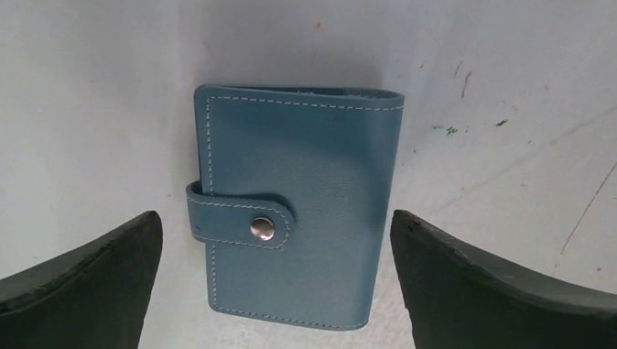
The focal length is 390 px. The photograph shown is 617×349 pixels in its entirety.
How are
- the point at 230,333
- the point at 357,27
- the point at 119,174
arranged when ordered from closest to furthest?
the point at 357,27, the point at 119,174, the point at 230,333

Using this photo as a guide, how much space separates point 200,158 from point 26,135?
0.090 m

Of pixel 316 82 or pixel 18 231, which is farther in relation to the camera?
pixel 18 231

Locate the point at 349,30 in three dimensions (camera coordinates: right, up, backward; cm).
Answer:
(1.5, 5.2, -14.4)

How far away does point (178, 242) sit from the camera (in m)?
0.186

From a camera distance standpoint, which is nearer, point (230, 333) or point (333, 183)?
point (333, 183)

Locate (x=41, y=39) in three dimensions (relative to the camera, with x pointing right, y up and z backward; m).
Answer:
(-0.107, 0.054, -0.149)

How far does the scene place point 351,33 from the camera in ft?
0.474

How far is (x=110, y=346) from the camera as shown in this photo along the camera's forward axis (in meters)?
0.100

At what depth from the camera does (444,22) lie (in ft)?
0.465

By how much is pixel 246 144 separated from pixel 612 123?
13.7 centimetres

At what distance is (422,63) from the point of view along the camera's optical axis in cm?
14.8

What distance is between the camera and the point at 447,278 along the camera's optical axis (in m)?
0.103

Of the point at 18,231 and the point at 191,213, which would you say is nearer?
the point at 191,213

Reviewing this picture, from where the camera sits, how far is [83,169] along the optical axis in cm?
17.2

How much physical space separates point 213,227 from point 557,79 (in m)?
0.140

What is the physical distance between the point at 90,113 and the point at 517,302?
0.165 metres

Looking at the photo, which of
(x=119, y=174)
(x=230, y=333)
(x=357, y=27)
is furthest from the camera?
(x=230, y=333)

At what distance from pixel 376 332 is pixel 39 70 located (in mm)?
197

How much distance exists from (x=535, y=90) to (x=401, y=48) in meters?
0.052

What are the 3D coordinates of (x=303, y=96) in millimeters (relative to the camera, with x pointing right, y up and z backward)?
(-2, 26, -133)

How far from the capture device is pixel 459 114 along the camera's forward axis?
15.5 centimetres

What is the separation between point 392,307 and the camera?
19.7cm
